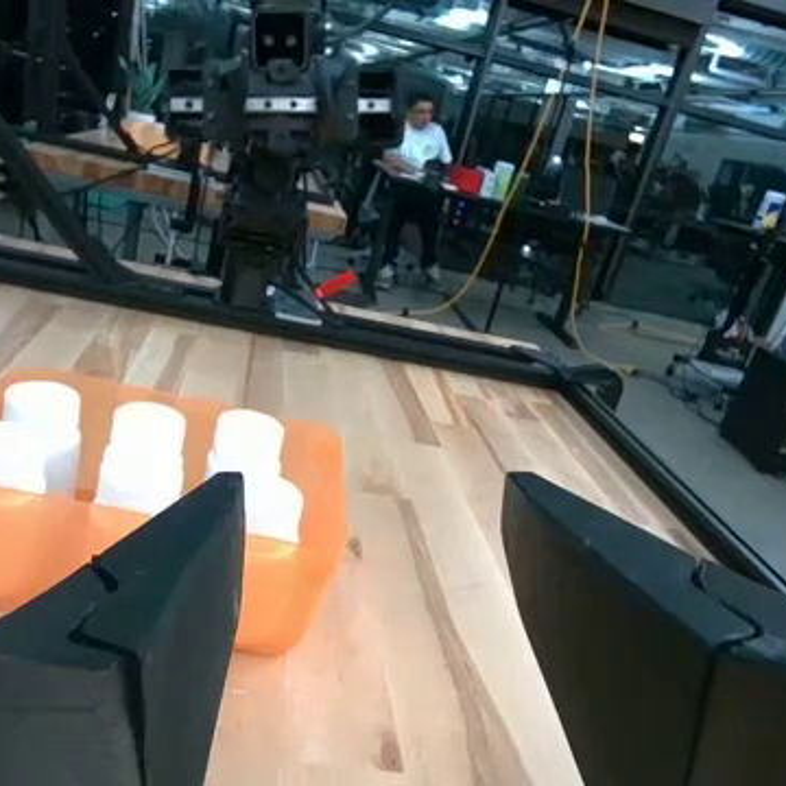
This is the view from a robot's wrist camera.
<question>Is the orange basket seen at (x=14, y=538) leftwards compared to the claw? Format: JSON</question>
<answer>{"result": true}</answer>
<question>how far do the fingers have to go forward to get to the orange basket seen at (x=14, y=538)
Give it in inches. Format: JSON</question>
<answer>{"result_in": 6.2}</answer>
